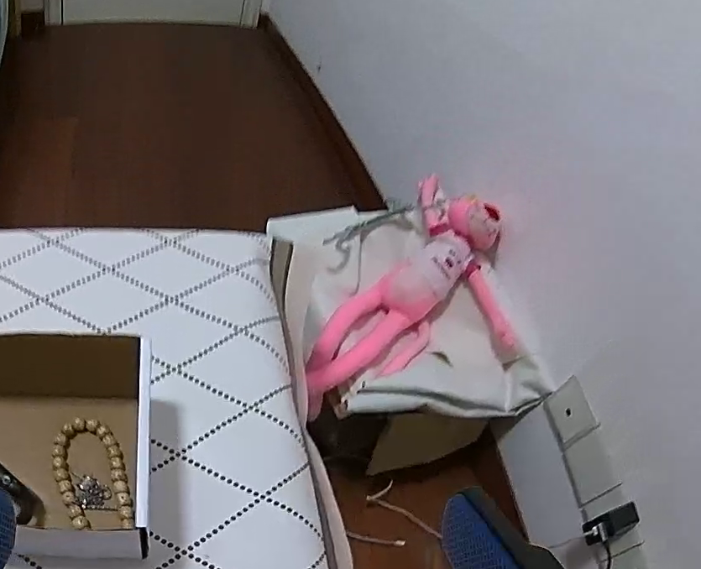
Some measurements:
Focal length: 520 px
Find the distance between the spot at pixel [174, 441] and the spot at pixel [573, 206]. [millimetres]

approx. 621 millimetres

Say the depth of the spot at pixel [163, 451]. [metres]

approx. 0.309 metres

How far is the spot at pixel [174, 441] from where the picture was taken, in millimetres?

approx. 317 millimetres

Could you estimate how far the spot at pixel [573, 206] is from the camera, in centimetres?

approx. 69.5 centimetres

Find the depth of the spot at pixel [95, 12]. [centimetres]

approx. 179.9 centimetres

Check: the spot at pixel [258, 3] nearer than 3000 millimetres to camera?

yes

